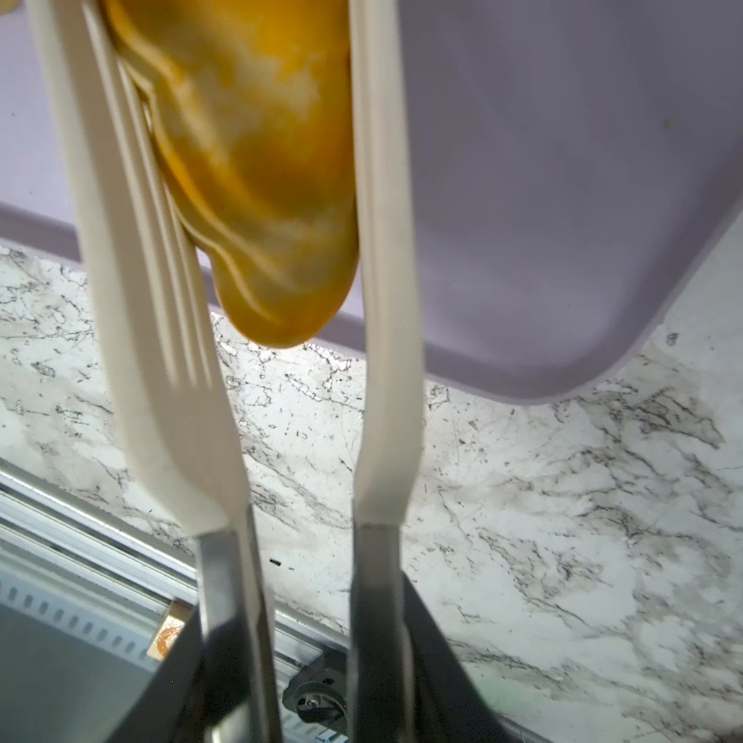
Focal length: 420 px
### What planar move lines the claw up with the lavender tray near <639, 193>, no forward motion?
Right by 10.1cm, then up by 7.2cm.

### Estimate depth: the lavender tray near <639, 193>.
Around 12.6cm.

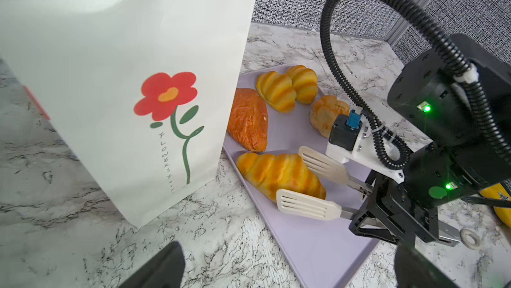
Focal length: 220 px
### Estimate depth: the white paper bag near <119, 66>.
Around 9.9cm.

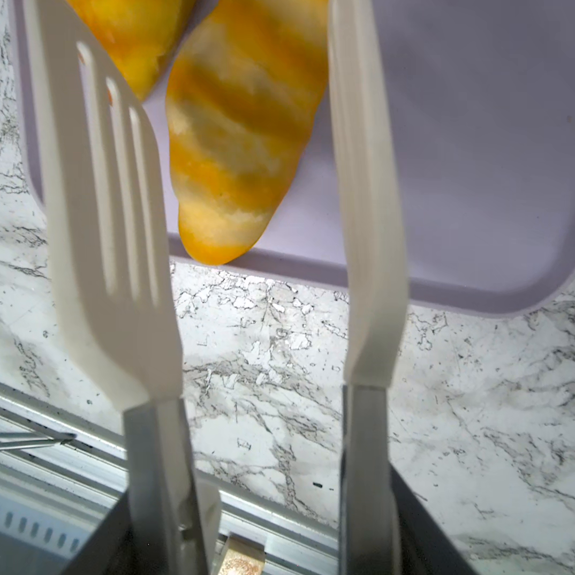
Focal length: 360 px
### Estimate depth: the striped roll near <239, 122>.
Around 13.3cm.

